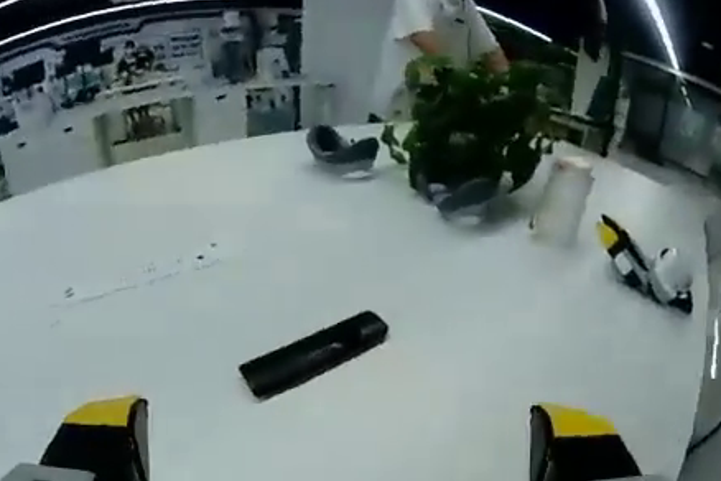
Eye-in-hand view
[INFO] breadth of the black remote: 37 mm
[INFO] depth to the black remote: 301 mm
